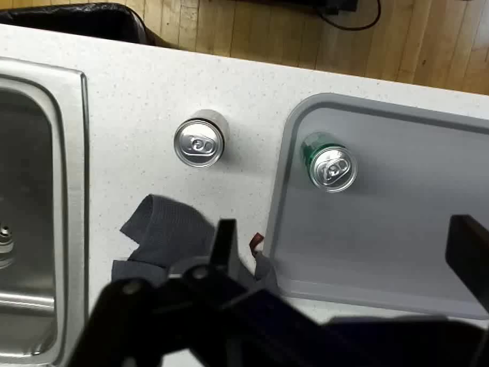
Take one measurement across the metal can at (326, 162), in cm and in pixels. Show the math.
Actual size ~ 5.3 cm
Edges: (308, 176), (346, 148)
Apparent size = sqrt((346 - 308)**2 + (176 - 148)**2) = 47 px
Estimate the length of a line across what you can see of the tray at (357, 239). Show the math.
Actual size ~ 30.8 cm
Edges: (401, 309), (434, 111)
Apparent size = sqrt((434 - 401)**2 + (309 - 111)**2) = 201 px
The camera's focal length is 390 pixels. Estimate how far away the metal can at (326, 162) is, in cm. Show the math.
Distance from the camera = focal length * actual size / apparent size = 390 * 5.3 / 47 = 44.0 cm
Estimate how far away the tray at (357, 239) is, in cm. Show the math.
Distance from the camera = focal length * actual size / apparent size = 390 * 30.8 / 201 = 59.8 cm
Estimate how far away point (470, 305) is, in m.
0.631
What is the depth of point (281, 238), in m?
0.577
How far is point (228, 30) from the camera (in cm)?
130.0
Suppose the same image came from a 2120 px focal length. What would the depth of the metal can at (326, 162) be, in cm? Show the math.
Distance from the camera = focal length * actual size / apparent size = 2120 * 5.3 / 47 = 239.1 cm
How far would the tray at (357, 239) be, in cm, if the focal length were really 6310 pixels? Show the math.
Distance from the camera = focal length * actual size / apparent size = 6310 * 30.8 / 201 = 966.9 cm
